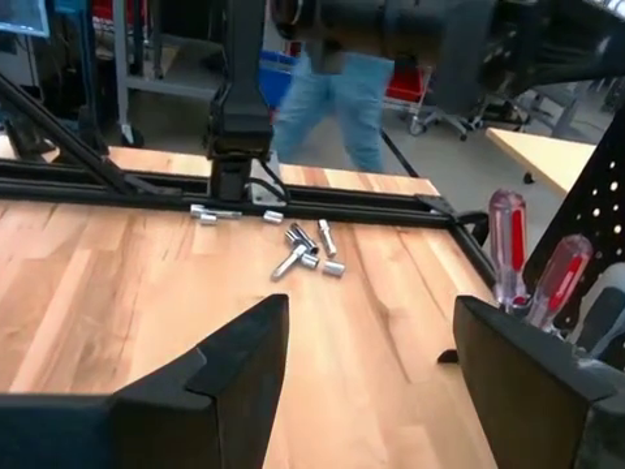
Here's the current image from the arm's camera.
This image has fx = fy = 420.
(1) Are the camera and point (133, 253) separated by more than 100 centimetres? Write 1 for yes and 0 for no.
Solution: 0
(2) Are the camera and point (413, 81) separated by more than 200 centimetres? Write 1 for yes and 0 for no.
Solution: 1
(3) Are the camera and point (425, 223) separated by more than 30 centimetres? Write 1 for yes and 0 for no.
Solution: 1
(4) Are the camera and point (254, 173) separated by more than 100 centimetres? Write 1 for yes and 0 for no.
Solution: 0
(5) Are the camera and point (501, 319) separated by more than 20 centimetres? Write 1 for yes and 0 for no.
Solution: 0
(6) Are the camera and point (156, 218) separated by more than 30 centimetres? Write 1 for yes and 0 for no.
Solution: 1
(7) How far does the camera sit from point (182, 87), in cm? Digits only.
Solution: 240.5
